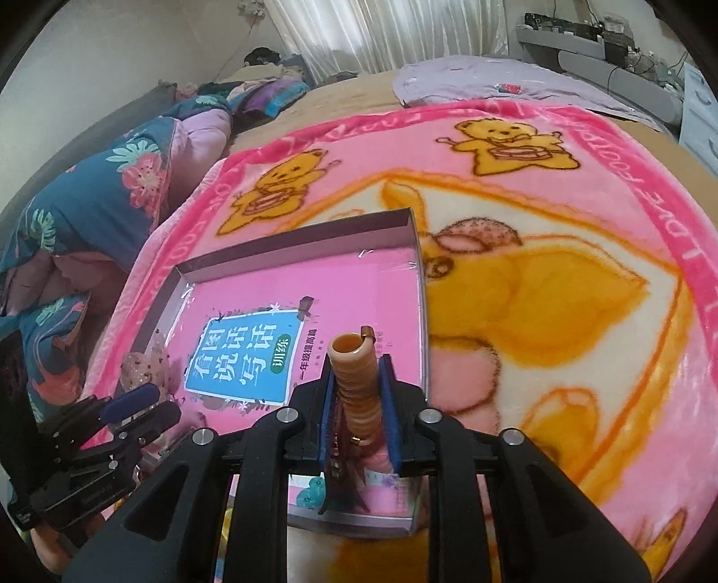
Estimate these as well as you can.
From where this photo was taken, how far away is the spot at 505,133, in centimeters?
33.7 cm
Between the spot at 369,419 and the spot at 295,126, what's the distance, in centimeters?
85.8 cm
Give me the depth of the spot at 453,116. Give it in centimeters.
40.7 cm
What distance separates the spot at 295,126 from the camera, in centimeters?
72.3 cm
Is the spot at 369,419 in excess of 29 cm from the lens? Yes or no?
no
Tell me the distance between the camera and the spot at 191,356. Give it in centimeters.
24.2 cm
